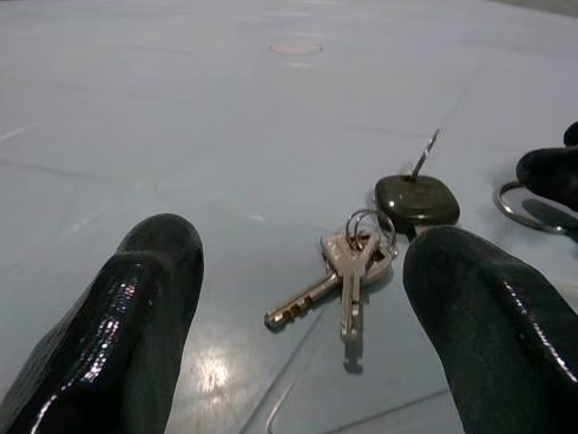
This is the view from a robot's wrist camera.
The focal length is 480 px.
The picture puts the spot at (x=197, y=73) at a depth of 0.378 meters.
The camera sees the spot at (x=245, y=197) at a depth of 0.217 meters.
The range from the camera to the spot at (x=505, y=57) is 0.428 meters.
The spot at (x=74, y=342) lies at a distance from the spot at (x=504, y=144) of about 0.258 meters.
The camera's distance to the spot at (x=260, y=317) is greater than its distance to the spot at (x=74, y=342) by 0.095 meters.
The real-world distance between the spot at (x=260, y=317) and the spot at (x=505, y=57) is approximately 0.380 meters.
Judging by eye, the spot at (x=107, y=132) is 0.278 meters from the camera.
